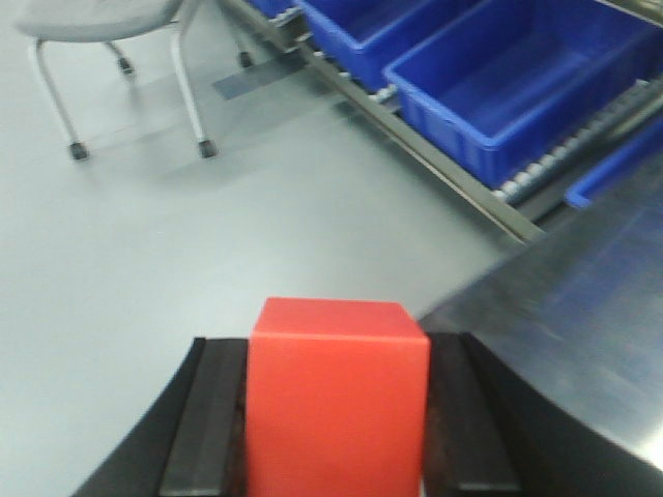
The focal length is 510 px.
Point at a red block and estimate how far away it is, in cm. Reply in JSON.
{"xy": [337, 385], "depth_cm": 9.4}
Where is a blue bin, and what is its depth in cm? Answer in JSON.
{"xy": [508, 80], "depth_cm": 125.0}
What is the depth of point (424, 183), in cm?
131.9
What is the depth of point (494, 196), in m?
1.204
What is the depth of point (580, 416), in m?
0.255
